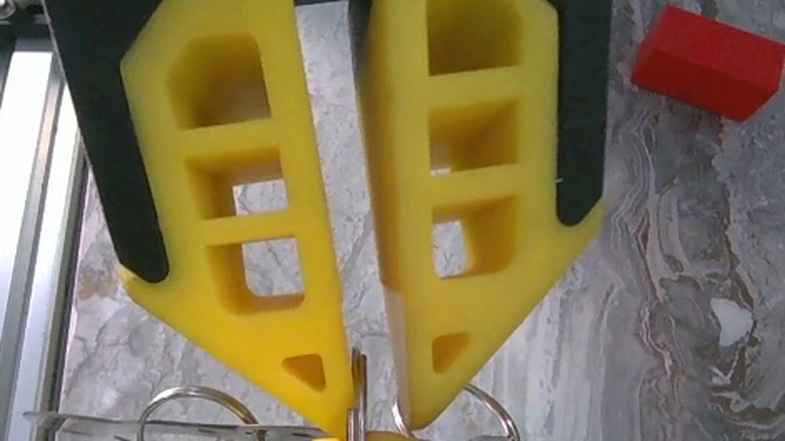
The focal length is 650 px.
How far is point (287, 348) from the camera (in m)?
0.082
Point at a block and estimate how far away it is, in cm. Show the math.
Pixel: (702, 62)
Opposite edges: (644, 42), (778, 88)
Size in the image = sqrt((778 - 644)^2 + (88 - 42)^2) = 142 px
Actual size: about 6.3 cm
Depth = focal length * actual size / size in the image = 650 * 6.3 / 142 = 28.8 cm
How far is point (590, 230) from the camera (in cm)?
8.1
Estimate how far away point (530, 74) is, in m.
0.075
